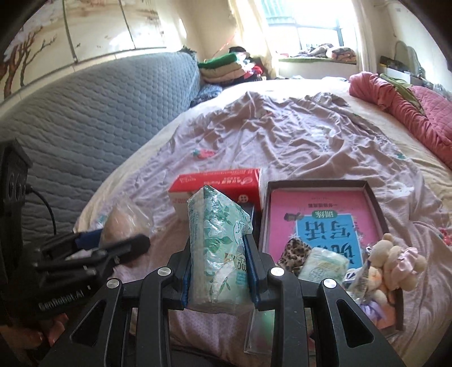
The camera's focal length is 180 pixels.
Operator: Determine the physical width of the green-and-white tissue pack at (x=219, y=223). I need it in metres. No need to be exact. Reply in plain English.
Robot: Side to side, the width of the green-and-white tissue pack at (x=219, y=223) is about 0.03 meters.
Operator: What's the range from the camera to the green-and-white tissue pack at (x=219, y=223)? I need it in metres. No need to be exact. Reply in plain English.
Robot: The estimated depth of the green-and-white tissue pack at (x=219, y=223) from the camera is 0.10 meters.
